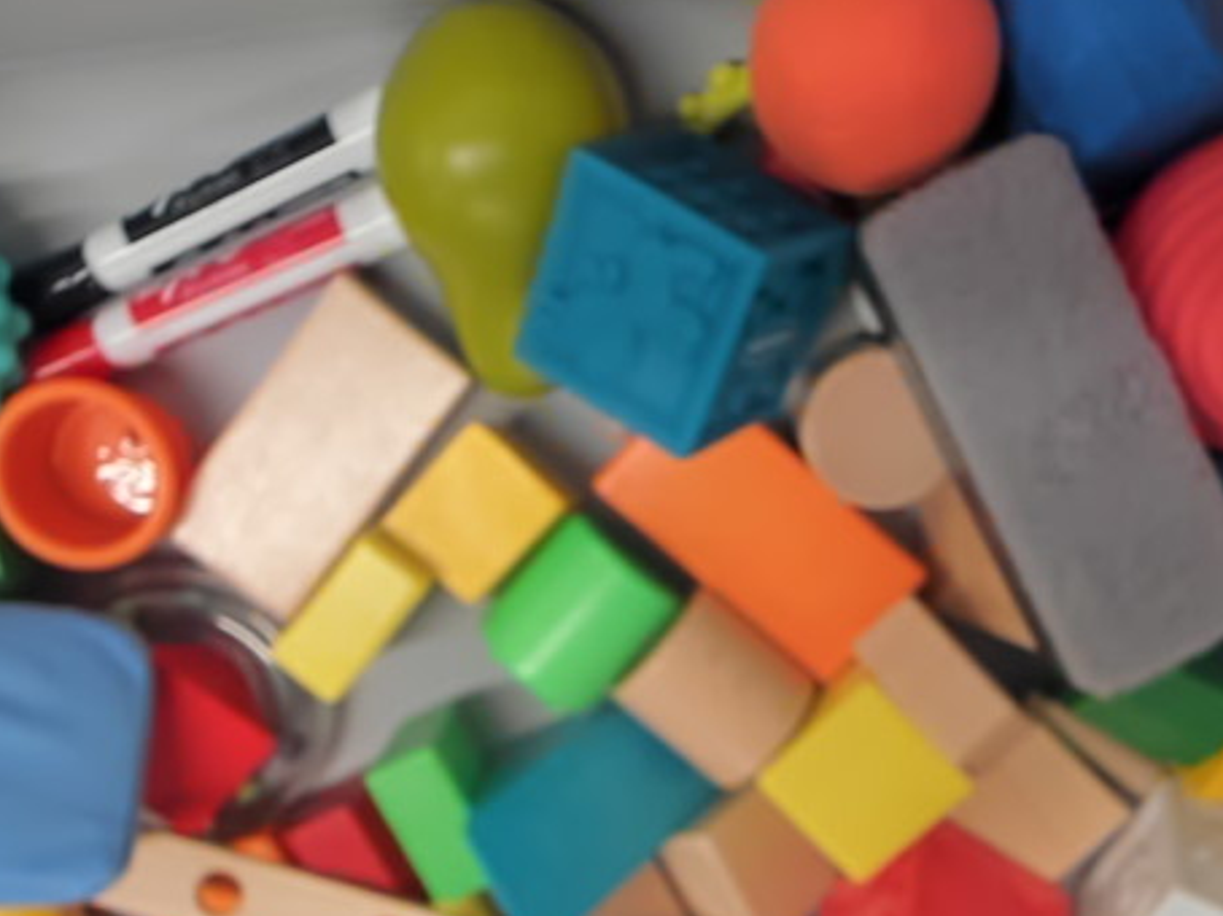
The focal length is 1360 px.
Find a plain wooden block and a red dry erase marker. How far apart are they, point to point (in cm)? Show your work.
Plain wooden block: pixel (356, 389), depth ~ 37.8 cm
Red dry erase marker: pixel (351, 233), depth ~ 37.3 cm
Gap in the image plane ~ 4.1 cm
Depth gap = 37.8 - 37.3 = 0.5 cm
Total distance = sqrt(gap in the image plane**2 + depth gap**2) = sqrt(4.1**2 + 0.5**2) = 4.1 cm
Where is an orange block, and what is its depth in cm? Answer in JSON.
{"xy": [739, 510], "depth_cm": 38.7}
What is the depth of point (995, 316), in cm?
32.3
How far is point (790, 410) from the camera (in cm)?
38.6
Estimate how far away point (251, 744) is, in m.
0.391
